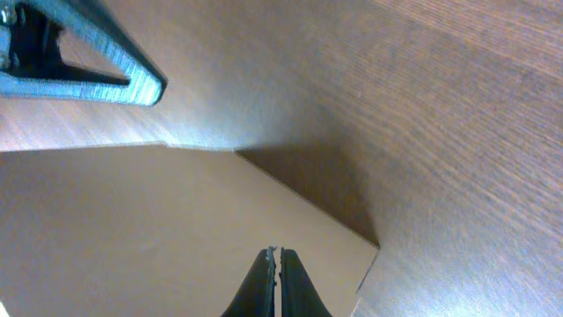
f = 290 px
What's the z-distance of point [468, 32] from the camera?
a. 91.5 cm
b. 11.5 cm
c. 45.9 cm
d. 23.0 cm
d. 23.0 cm

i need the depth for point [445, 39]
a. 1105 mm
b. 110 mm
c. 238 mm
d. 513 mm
c. 238 mm

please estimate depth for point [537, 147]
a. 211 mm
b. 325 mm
a. 211 mm

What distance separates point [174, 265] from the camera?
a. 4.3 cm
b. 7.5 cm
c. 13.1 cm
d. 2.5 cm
c. 13.1 cm

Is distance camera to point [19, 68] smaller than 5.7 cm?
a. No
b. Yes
a. No

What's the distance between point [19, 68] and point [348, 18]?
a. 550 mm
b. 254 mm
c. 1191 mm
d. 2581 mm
b. 254 mm

